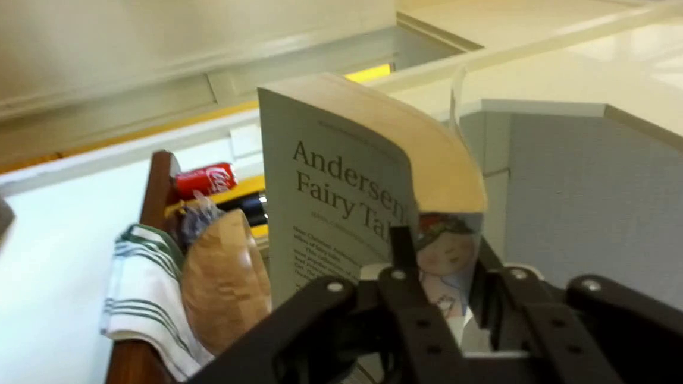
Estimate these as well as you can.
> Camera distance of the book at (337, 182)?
0.192m
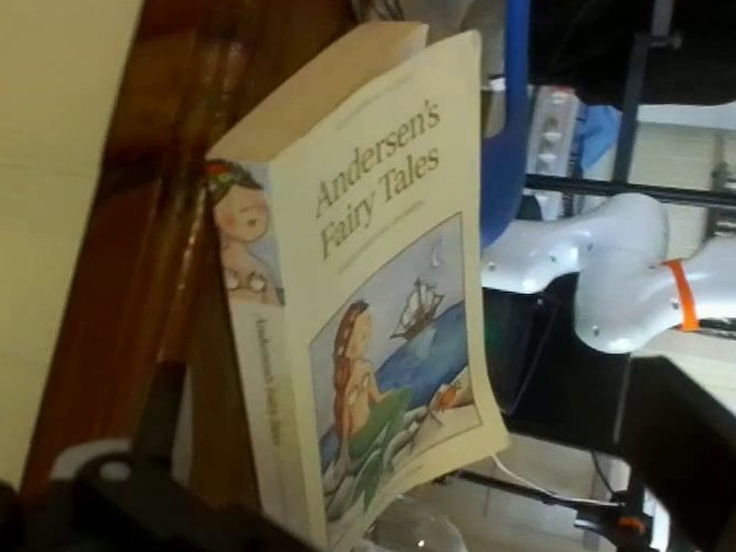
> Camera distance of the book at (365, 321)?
0.295m
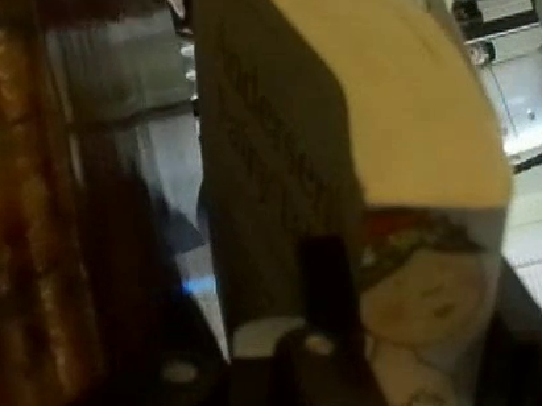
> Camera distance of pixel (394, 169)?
0.135m
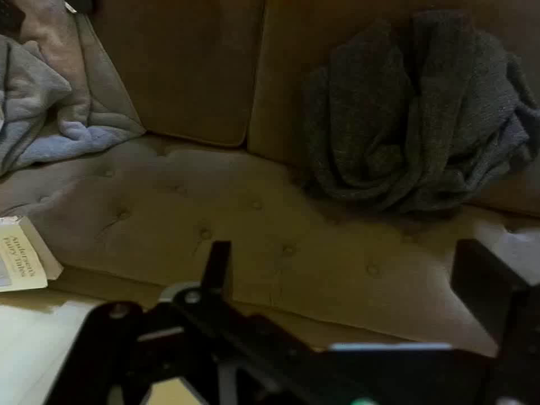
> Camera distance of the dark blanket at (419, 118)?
0.665m
